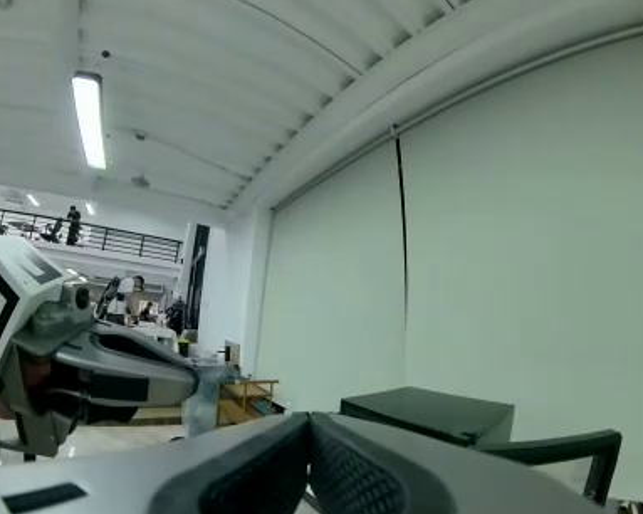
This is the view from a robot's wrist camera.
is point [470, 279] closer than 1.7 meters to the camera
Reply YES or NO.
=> YES
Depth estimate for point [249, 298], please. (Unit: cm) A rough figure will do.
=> around 270 centimeters
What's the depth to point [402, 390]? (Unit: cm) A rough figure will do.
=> around 80 centimeters
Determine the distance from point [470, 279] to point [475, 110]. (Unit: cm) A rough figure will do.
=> around 96 centimeters
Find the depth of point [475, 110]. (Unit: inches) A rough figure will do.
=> around 49 inches
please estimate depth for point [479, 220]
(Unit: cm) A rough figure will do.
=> around 114 centimeters
